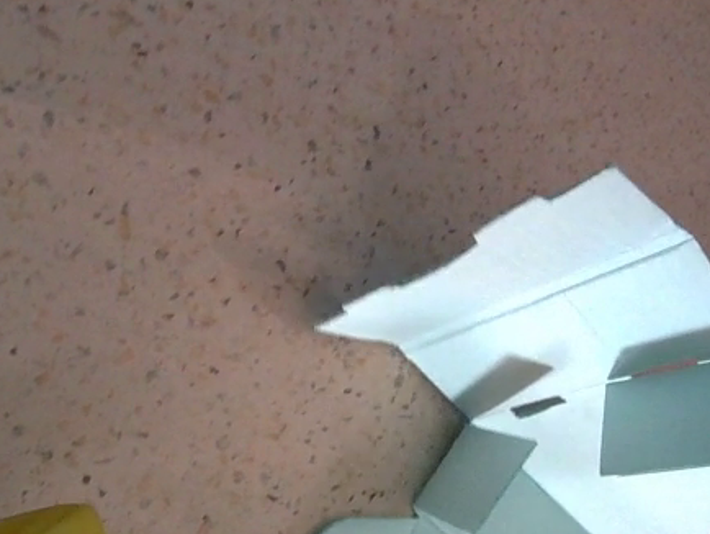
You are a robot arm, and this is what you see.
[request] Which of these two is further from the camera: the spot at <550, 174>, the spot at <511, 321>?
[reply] the spot at <550, 174>
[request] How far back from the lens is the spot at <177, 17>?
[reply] 17.3cm
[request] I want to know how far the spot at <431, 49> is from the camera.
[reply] 23.1cm
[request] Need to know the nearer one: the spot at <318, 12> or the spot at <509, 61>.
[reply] the spot at <318, 12>
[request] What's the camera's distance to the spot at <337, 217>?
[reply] 20.4cm
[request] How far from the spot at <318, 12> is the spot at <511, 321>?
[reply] 11.1cm
